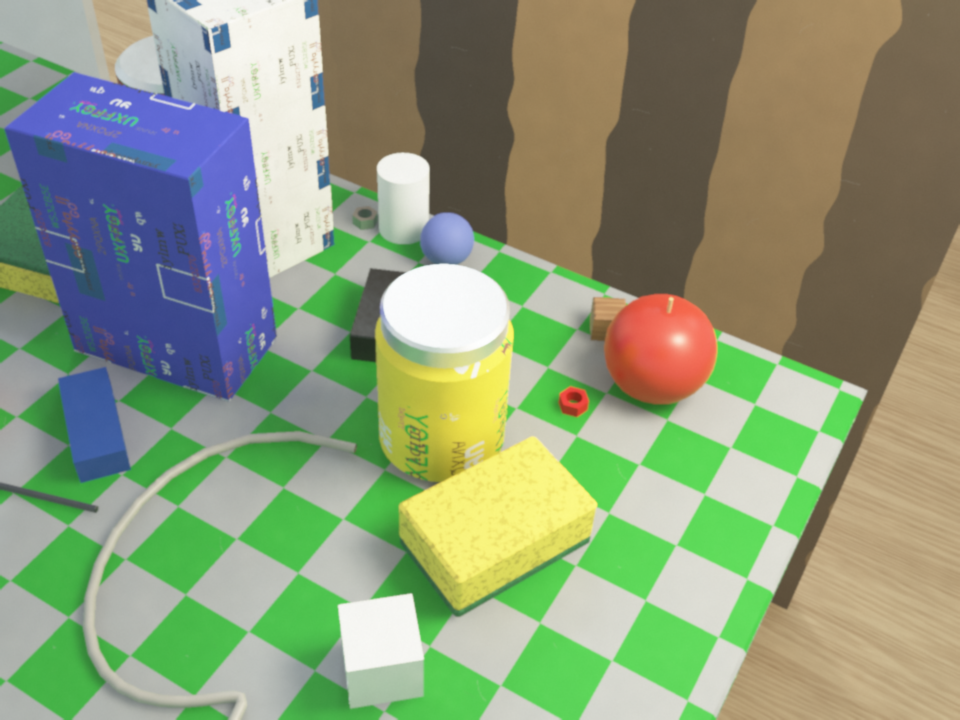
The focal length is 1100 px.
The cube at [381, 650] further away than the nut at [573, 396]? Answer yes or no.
No.
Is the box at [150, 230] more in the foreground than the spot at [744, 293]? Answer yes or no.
Yes.
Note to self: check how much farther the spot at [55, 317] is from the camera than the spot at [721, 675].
6.3 in.
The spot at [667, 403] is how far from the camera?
26.2 in.
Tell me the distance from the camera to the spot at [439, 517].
22.5 in.
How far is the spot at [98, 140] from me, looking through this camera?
22.4 in.
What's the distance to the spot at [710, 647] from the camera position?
22.2 in.
